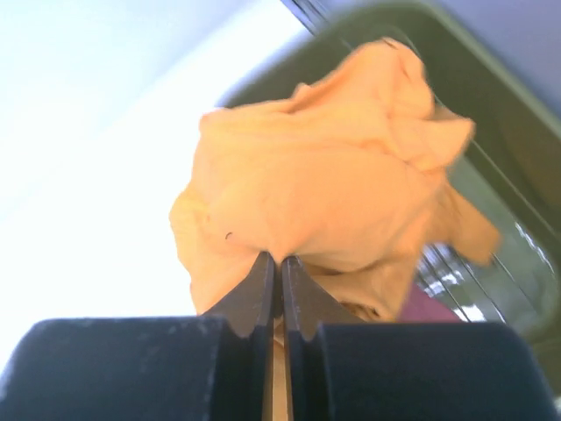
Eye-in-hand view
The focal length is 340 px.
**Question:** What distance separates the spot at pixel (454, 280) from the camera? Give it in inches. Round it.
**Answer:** 16 in

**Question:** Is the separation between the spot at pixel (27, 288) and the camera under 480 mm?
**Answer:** nope

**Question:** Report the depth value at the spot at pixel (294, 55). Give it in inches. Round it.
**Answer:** 15 in

